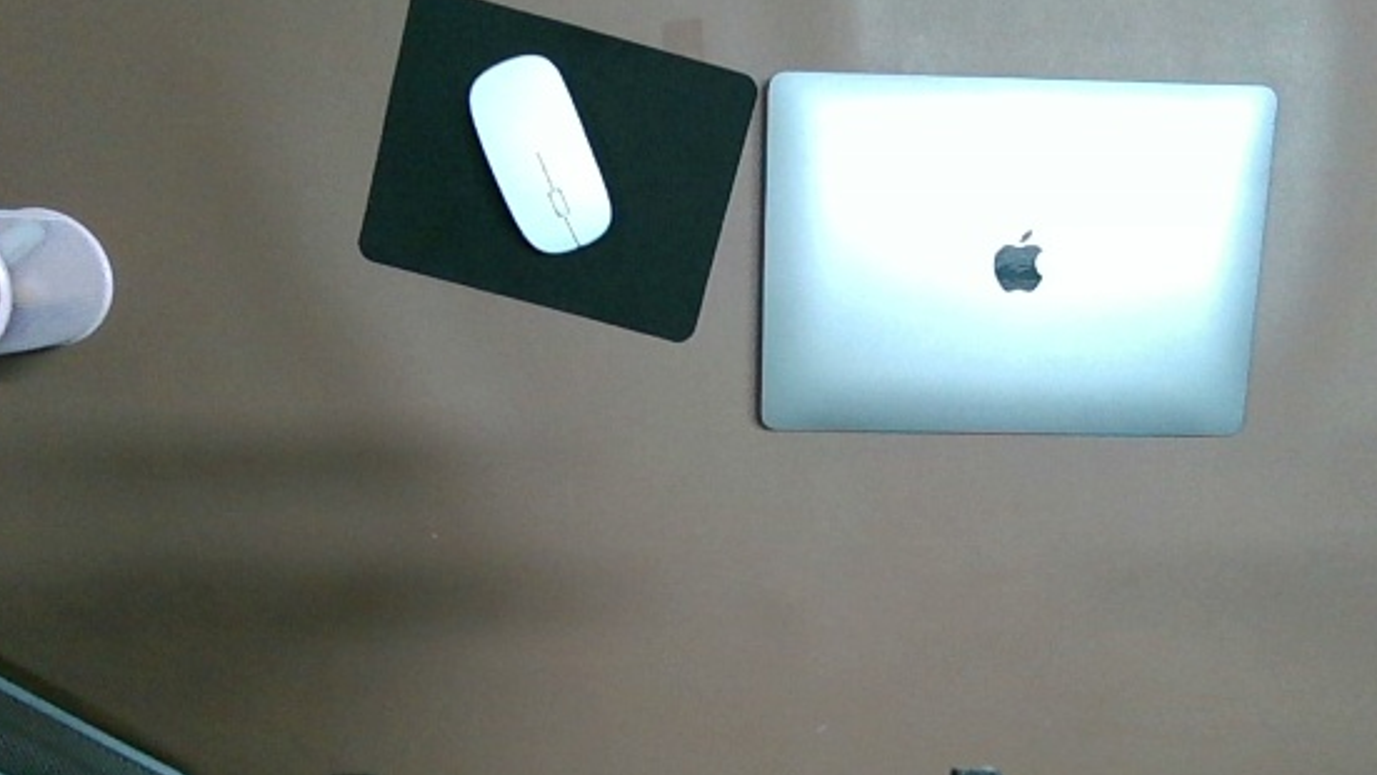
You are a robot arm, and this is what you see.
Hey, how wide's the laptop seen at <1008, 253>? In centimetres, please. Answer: About 20.9 centimetres across.
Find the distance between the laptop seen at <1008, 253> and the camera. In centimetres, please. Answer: 58.4 centimetres or so.
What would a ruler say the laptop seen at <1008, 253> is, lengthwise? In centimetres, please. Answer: Around 30.2 centimetres long.
